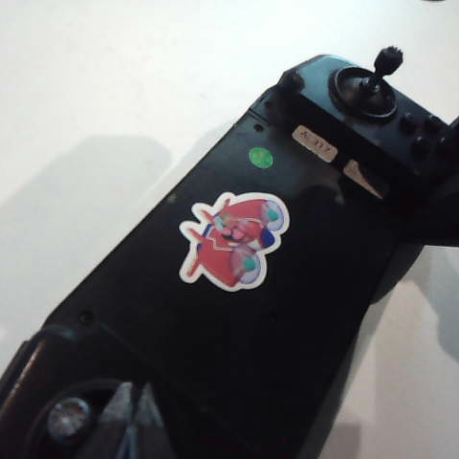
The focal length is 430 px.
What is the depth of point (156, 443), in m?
0.079
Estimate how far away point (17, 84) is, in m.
0.189
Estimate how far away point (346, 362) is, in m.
0.176
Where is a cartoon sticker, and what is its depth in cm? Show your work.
Location: (238, 229)
Endpoints: (189, 241), (280, 241)
Apparent span = 280 - 189 = 91 px
True span ~ 3.3 cm
Depth = focal length * true span / apparent span = 430 * 3.3 / 91 = 15.6 cm
